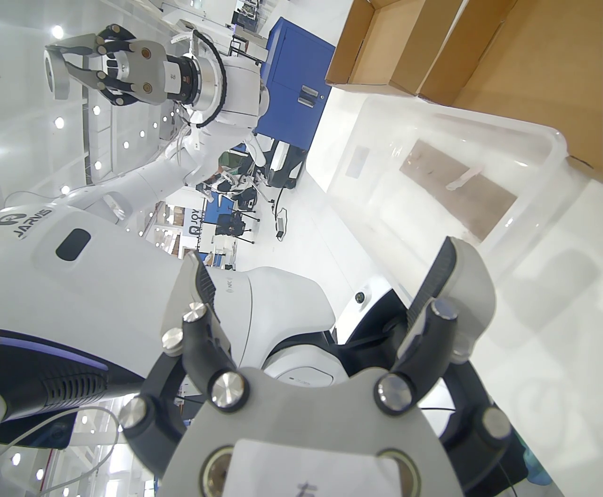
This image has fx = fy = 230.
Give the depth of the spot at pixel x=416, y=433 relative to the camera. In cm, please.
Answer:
5.0
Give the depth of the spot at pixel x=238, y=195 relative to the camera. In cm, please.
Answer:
337.5
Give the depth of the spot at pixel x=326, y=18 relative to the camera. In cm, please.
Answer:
256.4
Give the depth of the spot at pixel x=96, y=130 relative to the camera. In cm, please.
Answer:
408.4
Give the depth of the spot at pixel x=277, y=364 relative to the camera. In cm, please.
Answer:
40.1
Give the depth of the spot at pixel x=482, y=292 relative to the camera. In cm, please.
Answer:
8.1
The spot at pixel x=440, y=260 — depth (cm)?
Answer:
9.4
